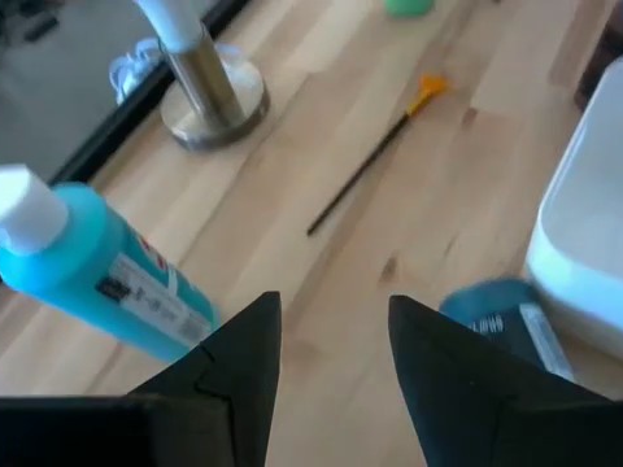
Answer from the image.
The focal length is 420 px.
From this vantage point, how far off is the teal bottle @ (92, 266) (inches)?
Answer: 6.5 in.
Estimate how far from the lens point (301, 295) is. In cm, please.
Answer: 28.0 cm.
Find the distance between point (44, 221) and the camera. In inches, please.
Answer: 5.9 in.
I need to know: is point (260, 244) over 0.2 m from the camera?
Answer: Yes.
